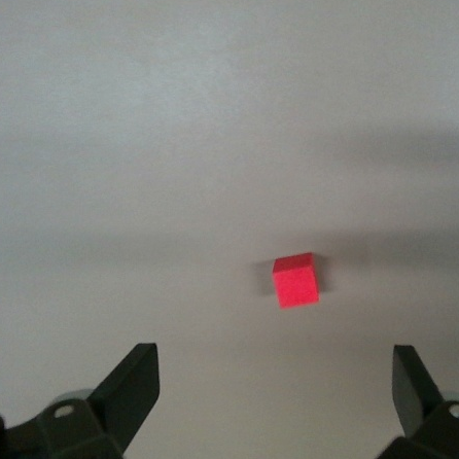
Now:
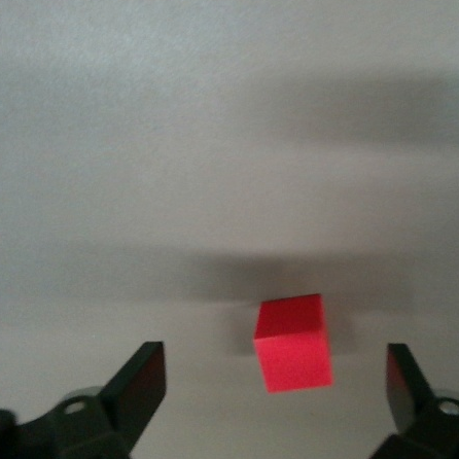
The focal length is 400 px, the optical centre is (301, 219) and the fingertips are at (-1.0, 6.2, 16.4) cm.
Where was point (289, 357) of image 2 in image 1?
[297, 284]
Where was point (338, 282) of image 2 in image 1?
[324, 245]
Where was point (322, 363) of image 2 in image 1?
[315, 288]
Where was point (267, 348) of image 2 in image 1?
[280, 278]
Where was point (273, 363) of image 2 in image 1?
[284, 288]
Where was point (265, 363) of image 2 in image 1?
[278, 288]
